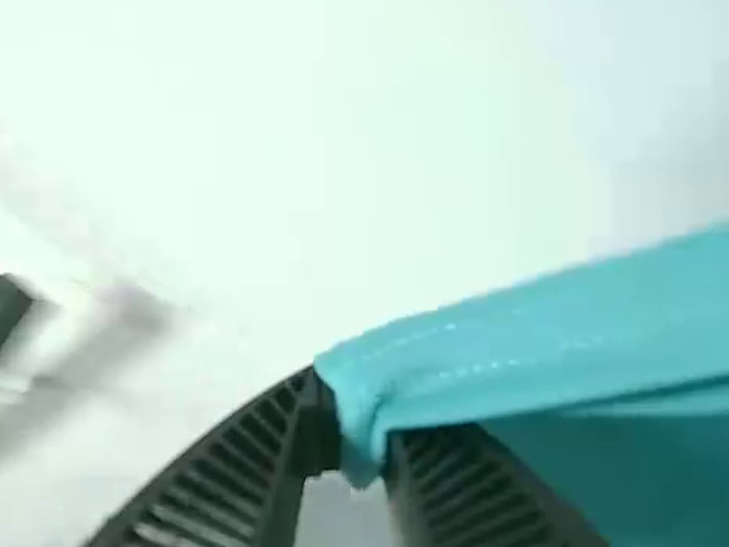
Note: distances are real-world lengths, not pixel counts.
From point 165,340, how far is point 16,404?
0.156 meters

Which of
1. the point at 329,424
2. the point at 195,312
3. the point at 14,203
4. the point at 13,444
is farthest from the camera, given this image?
the point at 13,444

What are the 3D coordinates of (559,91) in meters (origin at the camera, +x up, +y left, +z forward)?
(0.135, -0.145, 0.517)

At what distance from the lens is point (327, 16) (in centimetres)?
48.0

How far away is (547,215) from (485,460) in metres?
0.491

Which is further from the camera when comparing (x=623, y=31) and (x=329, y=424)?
(x=623, y=31)

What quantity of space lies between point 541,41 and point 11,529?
2.240ft

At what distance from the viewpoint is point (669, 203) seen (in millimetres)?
571

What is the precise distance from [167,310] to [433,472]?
0.528 meters

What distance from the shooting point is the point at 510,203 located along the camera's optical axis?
56.3 cm

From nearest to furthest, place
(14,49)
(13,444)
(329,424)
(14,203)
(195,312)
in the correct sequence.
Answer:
(329,424) → (14,49) → (14,203) → (195,312) → (13,444)

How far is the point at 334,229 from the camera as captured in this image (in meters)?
0.566

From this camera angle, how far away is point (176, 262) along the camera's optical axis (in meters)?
0.576

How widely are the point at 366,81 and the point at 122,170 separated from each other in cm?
19.5

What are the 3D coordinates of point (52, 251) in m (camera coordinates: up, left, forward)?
(0.017, 0.248, 0.568)

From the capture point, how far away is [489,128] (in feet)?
1.736

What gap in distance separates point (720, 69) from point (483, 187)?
19.4 cm

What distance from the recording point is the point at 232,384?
0.643 metres

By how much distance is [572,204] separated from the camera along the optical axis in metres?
0.567

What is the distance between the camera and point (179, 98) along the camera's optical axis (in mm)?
506

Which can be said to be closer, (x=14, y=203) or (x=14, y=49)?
(x=14, y=49)

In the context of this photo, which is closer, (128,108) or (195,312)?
(128,108)

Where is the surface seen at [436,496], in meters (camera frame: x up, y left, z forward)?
(-0.031, -0.010, 0.098)
